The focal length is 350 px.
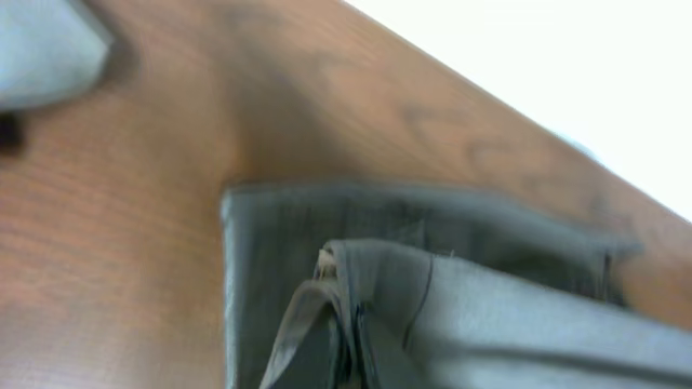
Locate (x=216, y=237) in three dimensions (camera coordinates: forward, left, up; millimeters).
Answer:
(254, 95, -31)

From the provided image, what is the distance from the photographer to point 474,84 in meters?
0.44

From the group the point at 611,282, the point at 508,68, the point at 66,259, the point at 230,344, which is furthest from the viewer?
the point at 611,282

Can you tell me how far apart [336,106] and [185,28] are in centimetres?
14.1

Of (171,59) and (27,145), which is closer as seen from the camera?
(27,145)

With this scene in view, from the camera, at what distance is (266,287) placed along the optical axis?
0.26 m

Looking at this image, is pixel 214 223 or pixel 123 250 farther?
pixel 214 223

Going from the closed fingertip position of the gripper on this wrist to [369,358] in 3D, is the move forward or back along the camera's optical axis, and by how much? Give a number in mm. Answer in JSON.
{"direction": "back", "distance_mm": 32}

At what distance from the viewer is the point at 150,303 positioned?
0.23 m

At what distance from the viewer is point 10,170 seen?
208 millimetres

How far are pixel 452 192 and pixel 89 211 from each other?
0.31 m

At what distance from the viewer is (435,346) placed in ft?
0.80

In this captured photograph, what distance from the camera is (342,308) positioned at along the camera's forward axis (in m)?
0.09

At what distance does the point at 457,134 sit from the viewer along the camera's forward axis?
1.326 feet

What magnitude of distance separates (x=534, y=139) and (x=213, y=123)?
41.1 cm

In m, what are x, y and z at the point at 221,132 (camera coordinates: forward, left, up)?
(0.275, 0.100, 0.049)

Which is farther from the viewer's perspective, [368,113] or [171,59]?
[368,113]

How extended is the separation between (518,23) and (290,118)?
0.817ft

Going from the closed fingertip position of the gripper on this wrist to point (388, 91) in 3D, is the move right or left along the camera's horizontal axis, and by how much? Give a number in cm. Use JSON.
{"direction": "right", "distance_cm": 4.3}

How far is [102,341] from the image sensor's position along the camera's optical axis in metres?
0.21

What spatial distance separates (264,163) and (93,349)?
16.4 centimetres

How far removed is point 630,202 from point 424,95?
1.387 ft

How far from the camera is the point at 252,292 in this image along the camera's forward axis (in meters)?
0.25

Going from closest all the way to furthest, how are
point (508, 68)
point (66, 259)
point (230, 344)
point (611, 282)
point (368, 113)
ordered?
point (66, 259) < point (230, 344) < point (368, 113) < point (508, 68) < point (611, 282)

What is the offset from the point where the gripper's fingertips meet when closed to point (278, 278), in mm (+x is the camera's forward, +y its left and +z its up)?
(165, 51, -28)

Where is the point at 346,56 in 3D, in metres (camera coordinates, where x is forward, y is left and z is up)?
(0.354, 0.002, 0.140)

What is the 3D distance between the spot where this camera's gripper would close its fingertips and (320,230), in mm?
193
